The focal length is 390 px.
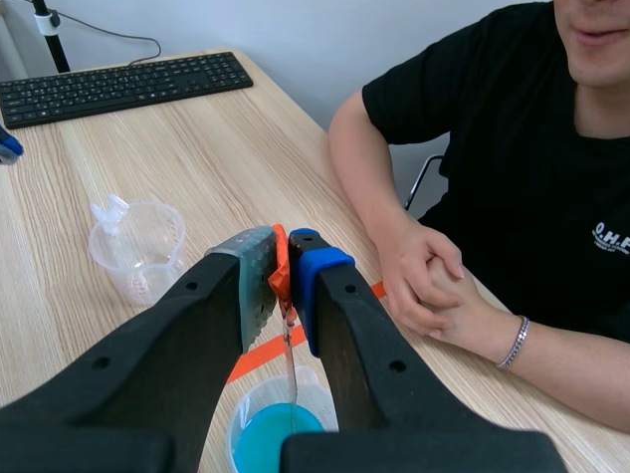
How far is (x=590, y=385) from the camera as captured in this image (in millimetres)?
402

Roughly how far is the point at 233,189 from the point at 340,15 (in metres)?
0.461

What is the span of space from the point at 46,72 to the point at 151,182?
2.227ft

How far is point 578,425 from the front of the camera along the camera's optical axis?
1.365 feet

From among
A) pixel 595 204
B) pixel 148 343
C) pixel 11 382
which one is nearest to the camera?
pixel 148 343

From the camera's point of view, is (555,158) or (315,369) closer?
(315,369)

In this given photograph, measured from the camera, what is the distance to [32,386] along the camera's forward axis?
37.8 centimetres

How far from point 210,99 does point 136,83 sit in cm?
13.2

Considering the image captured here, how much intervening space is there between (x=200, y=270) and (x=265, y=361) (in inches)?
13.89

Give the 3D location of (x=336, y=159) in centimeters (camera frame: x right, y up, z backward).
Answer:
(3.4, 12.0, -61.2)

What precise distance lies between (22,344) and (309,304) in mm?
433

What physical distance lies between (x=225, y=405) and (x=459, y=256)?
296 mm

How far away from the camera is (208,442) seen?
1.202 feet

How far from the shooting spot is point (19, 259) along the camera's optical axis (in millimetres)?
464

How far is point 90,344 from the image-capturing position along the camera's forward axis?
1.351ft

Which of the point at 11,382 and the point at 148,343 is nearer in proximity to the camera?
the point at 148,343

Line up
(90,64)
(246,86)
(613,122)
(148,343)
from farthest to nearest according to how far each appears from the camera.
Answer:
(90,64) → (246,86) → (613,122) → (148,343)

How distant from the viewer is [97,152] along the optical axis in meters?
0.596

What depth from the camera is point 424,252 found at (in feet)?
1.481

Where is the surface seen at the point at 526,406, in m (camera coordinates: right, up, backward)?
(0.234, -0.188, -0.424)

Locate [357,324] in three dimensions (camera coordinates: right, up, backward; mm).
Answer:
(8, -17, -76)

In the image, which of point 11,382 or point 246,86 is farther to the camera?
point 246,86

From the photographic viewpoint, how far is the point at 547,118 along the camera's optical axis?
47.7 cm
